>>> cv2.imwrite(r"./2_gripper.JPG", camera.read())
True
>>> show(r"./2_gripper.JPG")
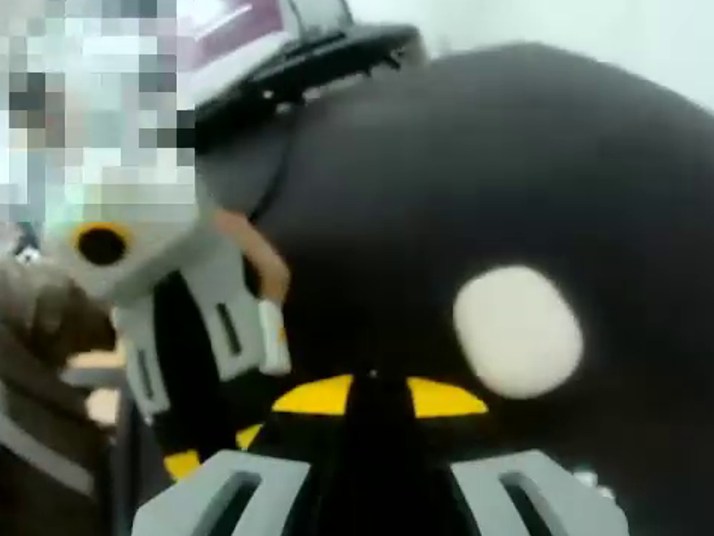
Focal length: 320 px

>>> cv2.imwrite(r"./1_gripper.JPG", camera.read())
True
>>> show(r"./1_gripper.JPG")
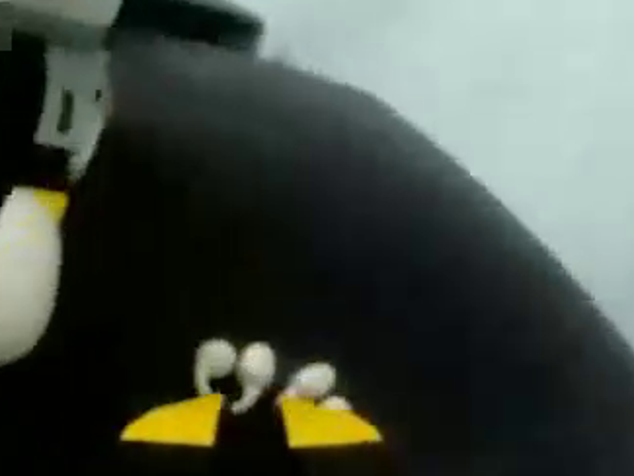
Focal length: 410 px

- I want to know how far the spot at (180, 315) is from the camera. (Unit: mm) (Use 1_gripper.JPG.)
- 160 mm
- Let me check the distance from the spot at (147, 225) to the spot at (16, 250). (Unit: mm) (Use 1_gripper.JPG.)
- 103 mm
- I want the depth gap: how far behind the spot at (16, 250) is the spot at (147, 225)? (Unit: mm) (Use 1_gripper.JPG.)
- 103 mm
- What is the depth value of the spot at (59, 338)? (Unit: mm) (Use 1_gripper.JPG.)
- 123 mm
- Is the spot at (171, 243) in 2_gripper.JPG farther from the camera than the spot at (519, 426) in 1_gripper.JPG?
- no
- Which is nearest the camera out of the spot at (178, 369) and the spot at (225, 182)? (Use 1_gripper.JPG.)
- the spot at (178, 369)
